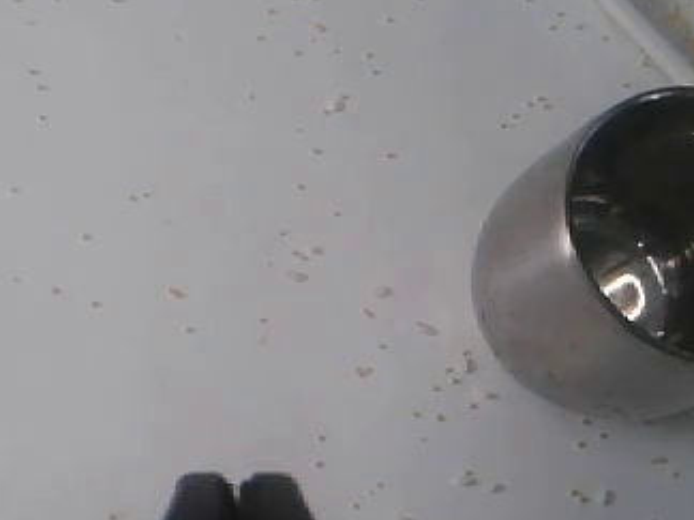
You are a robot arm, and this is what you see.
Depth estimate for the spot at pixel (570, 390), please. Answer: 29 cm.
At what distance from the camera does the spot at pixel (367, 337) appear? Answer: 32 cm.
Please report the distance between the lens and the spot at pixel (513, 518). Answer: 31 cm.
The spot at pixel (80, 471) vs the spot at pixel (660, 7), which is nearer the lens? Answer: The spot at pixel (80, 471).
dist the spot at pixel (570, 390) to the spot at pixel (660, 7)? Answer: 15 cm.
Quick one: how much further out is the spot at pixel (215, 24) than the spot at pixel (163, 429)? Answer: 5 cm.
